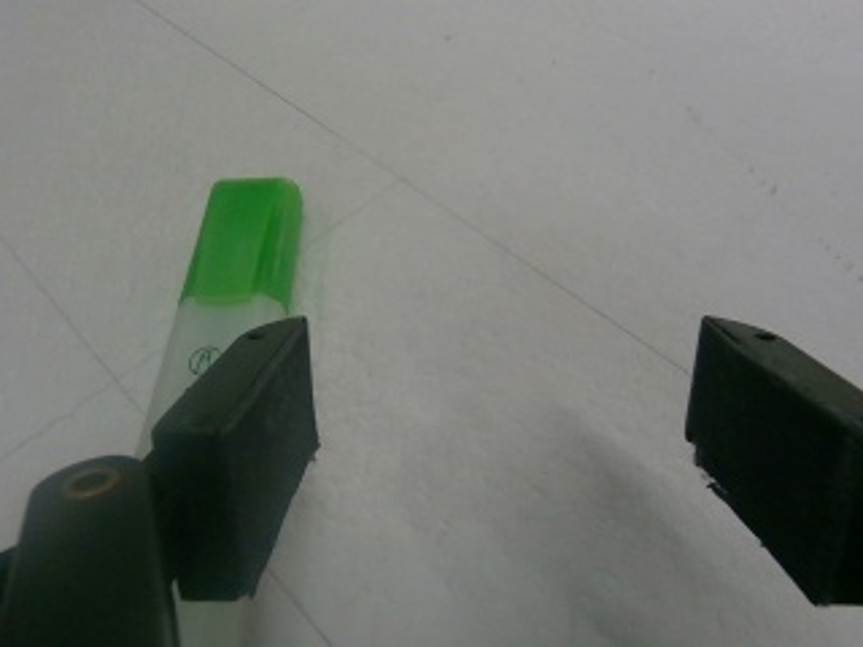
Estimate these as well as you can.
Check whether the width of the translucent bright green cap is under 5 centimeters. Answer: yes
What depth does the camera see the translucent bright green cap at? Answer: 13.9 centimeters
